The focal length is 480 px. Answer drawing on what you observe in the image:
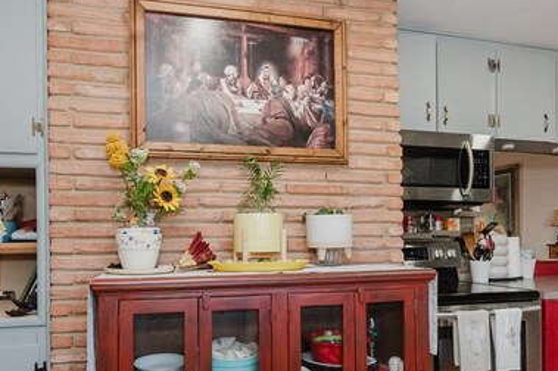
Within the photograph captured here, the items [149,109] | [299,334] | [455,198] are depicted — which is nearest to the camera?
[299,334]

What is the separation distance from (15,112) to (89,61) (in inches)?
15.1

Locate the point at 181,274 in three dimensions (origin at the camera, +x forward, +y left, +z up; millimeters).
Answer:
(1775, 373, -341)

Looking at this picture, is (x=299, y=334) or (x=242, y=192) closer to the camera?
(x=299, y=334)

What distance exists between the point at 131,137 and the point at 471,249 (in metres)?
2.74

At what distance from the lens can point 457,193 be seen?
304 centimetres

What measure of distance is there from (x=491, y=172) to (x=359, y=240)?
120cm

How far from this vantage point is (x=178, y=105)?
7.17ft

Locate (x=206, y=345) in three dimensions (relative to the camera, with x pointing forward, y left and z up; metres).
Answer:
(1.68, 0.27, -0.58)

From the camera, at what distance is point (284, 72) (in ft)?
7.80

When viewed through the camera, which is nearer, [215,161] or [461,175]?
[215,161]

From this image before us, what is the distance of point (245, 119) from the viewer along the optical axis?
228cm

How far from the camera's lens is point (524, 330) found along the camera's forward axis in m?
2.69

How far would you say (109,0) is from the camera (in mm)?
2164

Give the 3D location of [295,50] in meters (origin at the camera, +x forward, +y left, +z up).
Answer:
(2.40, -0.07, 0.64)

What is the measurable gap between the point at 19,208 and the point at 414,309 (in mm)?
1896

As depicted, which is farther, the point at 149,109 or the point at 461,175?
the point at 461,175

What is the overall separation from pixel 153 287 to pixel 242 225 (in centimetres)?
50

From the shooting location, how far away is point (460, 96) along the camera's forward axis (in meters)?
3.16

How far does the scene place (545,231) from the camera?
6.11m

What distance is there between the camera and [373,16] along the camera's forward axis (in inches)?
102

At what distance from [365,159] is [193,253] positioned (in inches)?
41.1

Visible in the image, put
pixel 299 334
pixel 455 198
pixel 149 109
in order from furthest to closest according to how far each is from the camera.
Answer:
pixel 455 198, pixel 149 109, pixel 299 334
